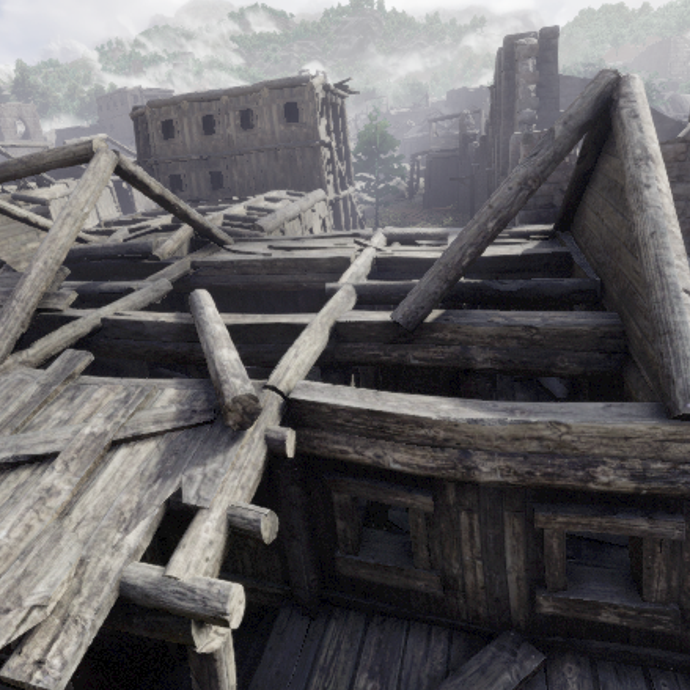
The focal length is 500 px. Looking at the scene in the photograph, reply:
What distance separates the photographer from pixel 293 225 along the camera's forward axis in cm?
1848

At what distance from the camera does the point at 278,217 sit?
1662 centimetres

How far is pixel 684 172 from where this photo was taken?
13.5 meters

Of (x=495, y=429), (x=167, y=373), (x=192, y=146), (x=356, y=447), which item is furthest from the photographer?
(x=192, y=146)

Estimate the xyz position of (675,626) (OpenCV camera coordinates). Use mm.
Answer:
(3433, 2936, 5758)

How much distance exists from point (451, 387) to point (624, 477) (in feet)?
15.3

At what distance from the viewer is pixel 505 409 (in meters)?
5.64

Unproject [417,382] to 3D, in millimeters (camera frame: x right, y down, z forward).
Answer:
(2167, 1119, 15897)

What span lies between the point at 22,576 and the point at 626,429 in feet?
18.4

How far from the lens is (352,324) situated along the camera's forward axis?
816 centimetres

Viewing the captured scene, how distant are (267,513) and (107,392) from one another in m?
3.15

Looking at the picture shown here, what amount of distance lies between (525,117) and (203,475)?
19.5m

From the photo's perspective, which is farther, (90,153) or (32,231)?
(32,231)

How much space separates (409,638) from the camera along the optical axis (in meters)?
6.56

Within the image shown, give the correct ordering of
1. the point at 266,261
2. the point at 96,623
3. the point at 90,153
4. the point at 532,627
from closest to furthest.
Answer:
the point at 96,623, the point at 532,627, the point at 90,153, the point at 266,261

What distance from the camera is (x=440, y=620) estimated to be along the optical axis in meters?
6.63

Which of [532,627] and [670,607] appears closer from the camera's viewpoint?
[670,607]

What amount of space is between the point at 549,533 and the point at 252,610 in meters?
4.36

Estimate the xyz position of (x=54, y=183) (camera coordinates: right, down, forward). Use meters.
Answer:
(-19.93, -11.12, 32.31)

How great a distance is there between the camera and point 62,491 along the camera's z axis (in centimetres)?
502

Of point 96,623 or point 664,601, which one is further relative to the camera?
point 664,601

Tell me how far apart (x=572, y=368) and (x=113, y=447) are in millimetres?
6221

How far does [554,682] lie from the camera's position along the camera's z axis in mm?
6028
